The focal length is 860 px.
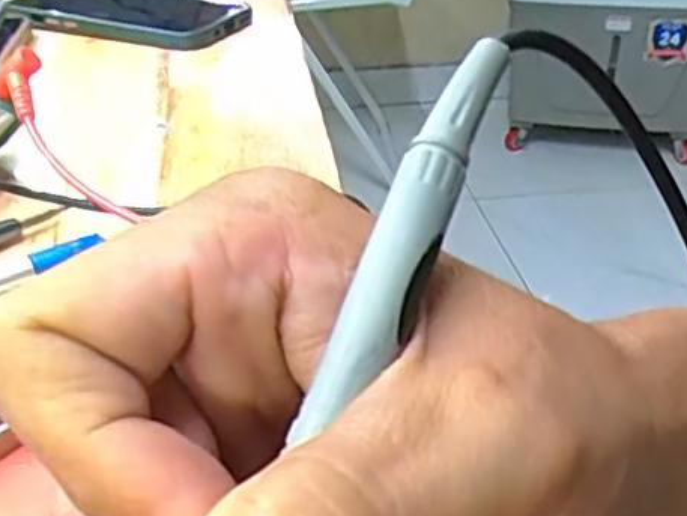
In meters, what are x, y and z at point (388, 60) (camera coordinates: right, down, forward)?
(0.128, -0.561, 2.452)

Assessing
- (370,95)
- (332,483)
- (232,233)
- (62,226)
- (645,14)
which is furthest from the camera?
(370,95)

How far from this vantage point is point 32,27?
539mm

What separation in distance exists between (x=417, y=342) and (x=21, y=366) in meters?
0.054

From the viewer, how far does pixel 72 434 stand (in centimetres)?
11.0

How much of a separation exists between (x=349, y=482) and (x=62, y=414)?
0.131 ft

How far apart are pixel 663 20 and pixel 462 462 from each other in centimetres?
199.5

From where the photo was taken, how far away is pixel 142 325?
0.118m

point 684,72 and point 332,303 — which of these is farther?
point 684,72

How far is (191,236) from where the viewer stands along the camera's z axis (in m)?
0.124

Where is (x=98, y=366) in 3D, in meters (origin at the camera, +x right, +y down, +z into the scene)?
(-0.033, 0.015, 0.115)

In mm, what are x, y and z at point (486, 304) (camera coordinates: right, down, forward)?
(22, 7, 135)

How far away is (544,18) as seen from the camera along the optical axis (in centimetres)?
191.3

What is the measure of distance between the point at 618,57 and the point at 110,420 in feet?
6.564

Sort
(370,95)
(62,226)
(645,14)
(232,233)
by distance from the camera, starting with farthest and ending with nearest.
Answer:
(370,95), (645,14), (62,226), (232,233)

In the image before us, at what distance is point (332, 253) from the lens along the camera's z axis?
0.129m

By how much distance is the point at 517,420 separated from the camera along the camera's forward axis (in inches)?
4.37

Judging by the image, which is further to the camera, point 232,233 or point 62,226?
point 62,226

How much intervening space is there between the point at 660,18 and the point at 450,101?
195.8 centimetres

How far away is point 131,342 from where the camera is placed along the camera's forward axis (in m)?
0.118

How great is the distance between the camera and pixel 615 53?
76.62 inches

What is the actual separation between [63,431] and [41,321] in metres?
0.015
